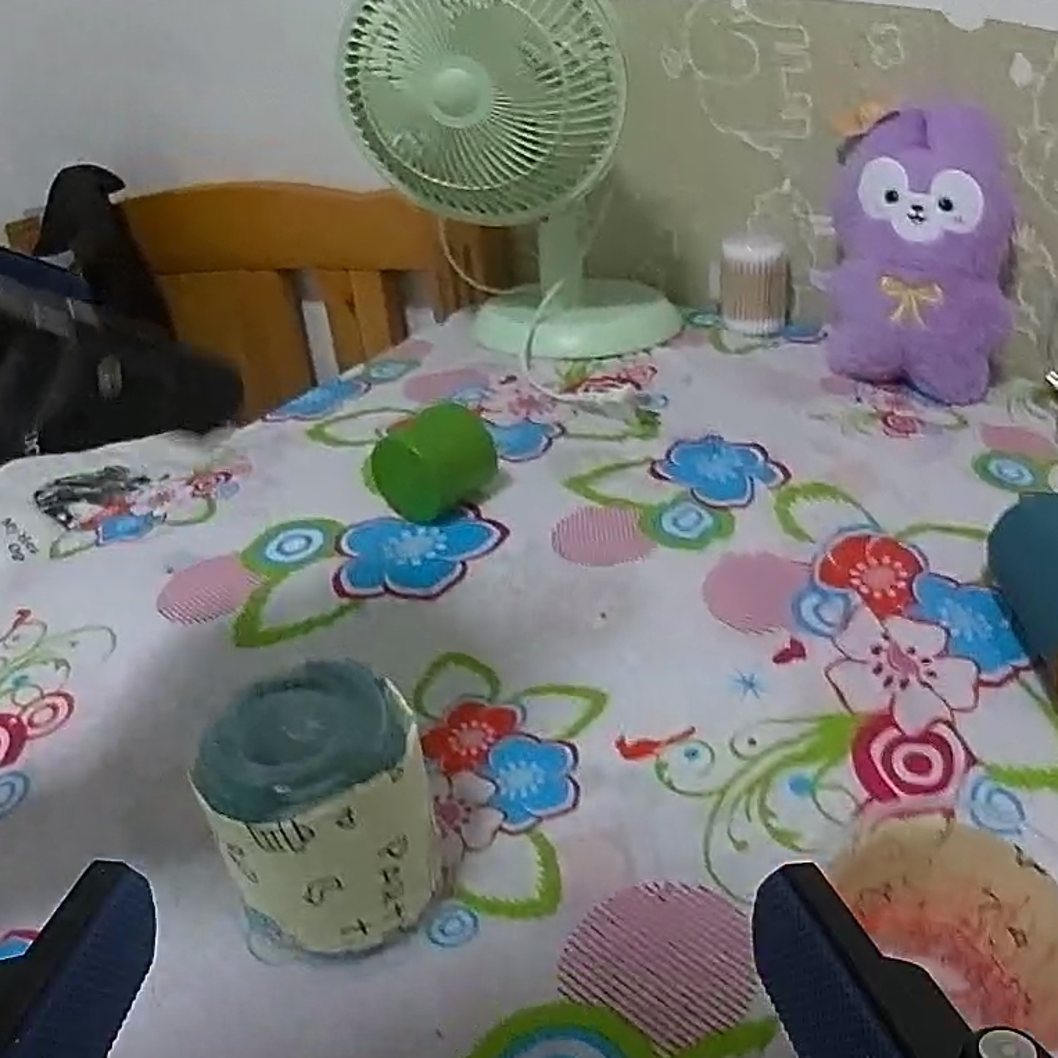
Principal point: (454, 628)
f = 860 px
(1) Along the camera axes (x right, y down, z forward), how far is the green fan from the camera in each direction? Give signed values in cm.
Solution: 2.3, -35.9, 48.2
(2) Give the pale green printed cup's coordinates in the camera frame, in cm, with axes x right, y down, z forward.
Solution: -3.3, 4.6, 21.2
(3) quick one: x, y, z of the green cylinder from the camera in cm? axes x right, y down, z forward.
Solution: -0.9, -9.4, 42.3
